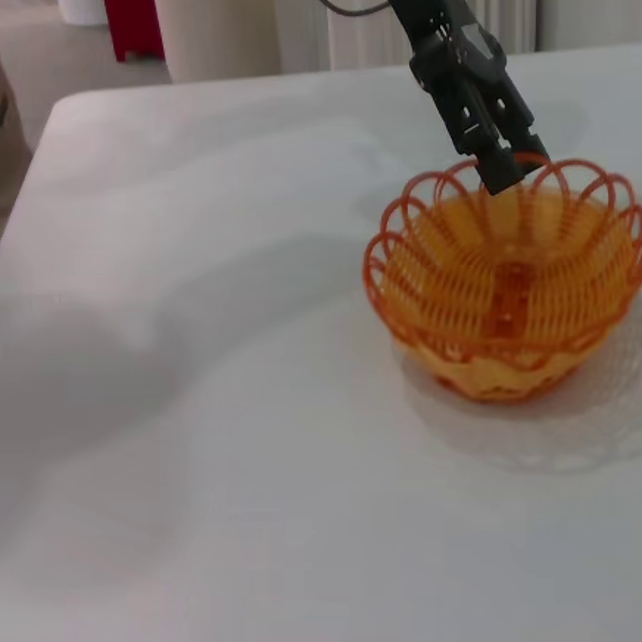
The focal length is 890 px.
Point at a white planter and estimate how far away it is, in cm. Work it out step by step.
Position in the image: (215, 6)
Edges: (158, 18), (272, 6)
Size in the image = √((272 − 158)² + (18 − 6)²) = 115 px
Actual size ≈ 24.4 cm
Distance from the camera = focal length × actual size ÷ size in the image = 890 × 24.4 ÷ 115 = 188.8 cm
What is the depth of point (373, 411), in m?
0.362
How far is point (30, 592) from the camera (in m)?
0.288
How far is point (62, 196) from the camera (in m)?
0.540
